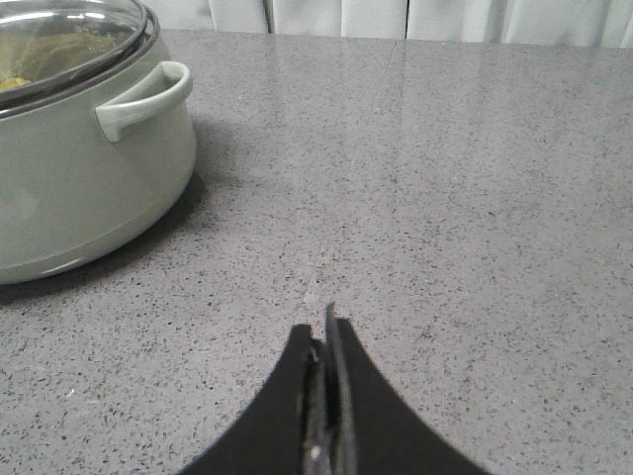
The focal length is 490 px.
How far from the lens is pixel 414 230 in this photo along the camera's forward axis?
1.242ft

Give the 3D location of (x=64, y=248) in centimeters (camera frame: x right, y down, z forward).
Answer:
(-16.4, 1.5, 32.4)

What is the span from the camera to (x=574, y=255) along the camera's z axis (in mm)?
349

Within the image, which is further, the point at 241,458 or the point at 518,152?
the point at 518,152

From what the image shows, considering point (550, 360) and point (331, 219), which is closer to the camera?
point (550, 360)

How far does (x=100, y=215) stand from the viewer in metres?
0.328

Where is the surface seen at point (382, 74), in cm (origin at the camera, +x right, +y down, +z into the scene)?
(8.4, -18.4, 59.3)

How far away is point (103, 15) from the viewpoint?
414mm

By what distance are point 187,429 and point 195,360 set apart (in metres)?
0.043

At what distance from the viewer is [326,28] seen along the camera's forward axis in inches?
27.37

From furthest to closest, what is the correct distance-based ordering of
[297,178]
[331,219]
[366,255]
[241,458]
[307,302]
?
1. [297,178]
2. [331,219]
3. [366,255]
4. [307,302]
5. [241,458]

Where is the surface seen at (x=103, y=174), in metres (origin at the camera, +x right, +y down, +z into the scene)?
(-0.136, -0.033, 0.317)

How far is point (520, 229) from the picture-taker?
0.373 metres

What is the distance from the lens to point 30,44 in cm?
43.4

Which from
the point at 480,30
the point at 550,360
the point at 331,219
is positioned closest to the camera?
the point at 550,360

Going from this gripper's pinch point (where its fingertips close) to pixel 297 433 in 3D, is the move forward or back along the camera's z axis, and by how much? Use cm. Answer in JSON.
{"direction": "back", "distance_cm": 4.6}

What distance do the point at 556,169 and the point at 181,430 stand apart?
0.364 metres

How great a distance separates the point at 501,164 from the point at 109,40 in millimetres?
359

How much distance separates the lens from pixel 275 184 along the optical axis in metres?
0.433

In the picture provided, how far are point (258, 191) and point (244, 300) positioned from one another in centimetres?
12.3

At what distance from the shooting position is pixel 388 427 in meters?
0.072

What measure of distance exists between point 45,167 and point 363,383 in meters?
0.272

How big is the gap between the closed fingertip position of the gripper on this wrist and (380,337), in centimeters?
19.6

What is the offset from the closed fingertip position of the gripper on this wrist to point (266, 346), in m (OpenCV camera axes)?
(-0.032, 0.043, 0.188)

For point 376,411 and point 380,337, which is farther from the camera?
point 380,337

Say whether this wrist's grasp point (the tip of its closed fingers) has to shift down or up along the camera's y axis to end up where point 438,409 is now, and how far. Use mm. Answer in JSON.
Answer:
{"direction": "down", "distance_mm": 68}
